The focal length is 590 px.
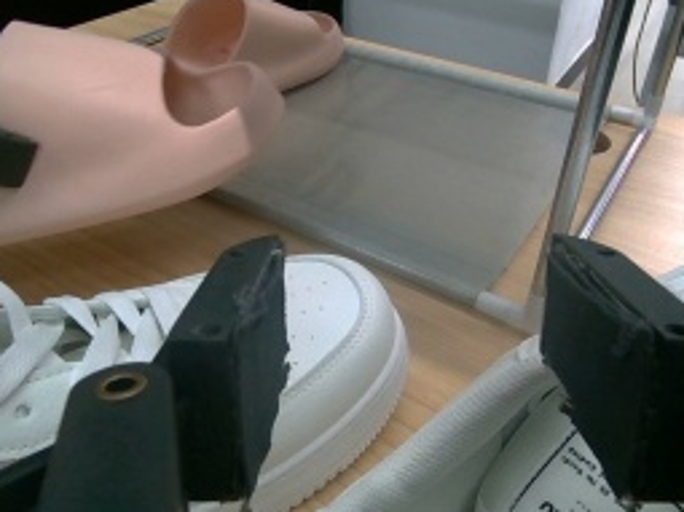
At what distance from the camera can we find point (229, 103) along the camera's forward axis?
32.6cm

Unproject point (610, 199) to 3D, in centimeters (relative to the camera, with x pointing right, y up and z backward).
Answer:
(17.1, 3.6, -36.4)

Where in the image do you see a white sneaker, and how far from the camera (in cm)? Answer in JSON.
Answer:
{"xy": [548, 502], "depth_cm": 16.3}

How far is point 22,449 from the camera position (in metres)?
0.157

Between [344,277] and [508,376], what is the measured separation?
102 mm

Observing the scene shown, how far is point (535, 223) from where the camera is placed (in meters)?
0.352

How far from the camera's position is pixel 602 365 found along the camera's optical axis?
0.264 feet

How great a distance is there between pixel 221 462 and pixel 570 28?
1.958 metres

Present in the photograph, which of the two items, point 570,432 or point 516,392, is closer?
point 516,392

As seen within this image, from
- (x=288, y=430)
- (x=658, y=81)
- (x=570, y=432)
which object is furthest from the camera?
(x=658, y=81)

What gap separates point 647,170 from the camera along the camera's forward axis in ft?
1.312

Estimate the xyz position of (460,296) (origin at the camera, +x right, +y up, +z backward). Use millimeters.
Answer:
(62, -21, -302)

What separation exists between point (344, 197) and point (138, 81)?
0.145 m

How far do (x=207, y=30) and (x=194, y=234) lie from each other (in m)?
0.217

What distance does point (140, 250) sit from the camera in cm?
34.7

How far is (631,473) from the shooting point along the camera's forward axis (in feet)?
0.247

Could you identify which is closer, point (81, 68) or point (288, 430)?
point (288, 430)

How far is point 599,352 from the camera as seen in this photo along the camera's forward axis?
3.17 inches
